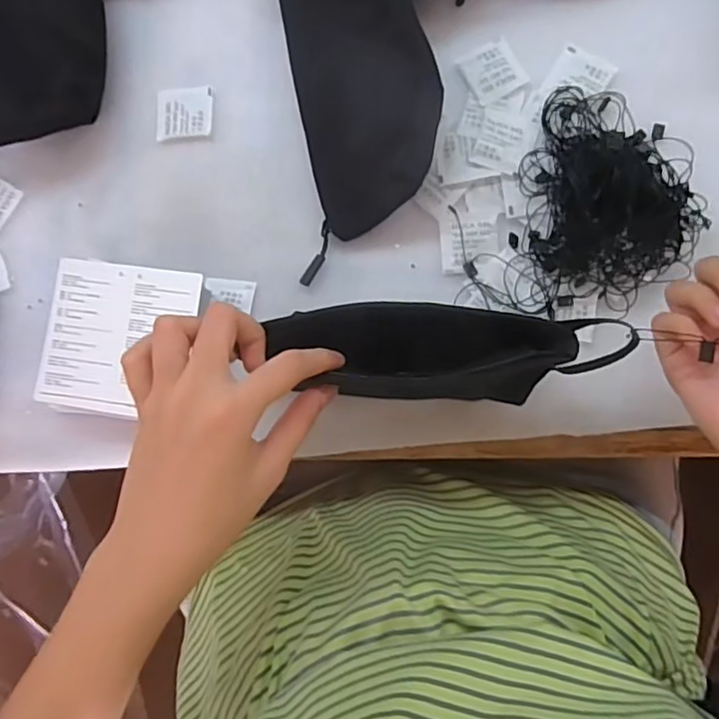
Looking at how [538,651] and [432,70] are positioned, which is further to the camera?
[432,70]

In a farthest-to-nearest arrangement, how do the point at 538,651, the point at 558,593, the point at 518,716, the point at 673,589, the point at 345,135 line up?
the point at 673,589 > the point at 345,135 > the point at 558,593 > the point at 538,651 > the point at 518,716

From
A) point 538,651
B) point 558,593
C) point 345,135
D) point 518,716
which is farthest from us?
point 345,135

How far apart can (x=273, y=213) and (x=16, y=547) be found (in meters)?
0.475

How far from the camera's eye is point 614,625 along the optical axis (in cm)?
36.3

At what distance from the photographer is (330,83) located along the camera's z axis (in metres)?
0.390

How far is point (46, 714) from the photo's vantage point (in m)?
0.306

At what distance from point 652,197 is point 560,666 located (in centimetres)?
26.5

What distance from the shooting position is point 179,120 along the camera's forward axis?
1.413 ft

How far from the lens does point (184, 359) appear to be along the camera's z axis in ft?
1.012

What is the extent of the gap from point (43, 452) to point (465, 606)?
320 millimetres

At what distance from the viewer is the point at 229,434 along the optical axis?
0.961ft

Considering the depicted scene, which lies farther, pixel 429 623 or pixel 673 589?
pixel 673 589

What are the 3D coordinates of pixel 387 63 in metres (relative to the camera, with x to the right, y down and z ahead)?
(0.018, -0.186, 0.370)

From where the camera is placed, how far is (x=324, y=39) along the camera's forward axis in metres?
0.388

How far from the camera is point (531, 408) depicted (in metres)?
0.407

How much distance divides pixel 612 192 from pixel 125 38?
35.5cm

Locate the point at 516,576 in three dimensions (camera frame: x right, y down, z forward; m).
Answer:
(0.091, 0.124, 0.361)

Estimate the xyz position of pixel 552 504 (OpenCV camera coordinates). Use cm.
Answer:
(13.8, 10.2, 44.1)

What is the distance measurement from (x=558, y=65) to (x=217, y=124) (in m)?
0.244

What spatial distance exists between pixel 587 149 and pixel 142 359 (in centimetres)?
29.3

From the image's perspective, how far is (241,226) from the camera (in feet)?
1.404

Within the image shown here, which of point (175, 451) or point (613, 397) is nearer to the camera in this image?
point (175, 451)
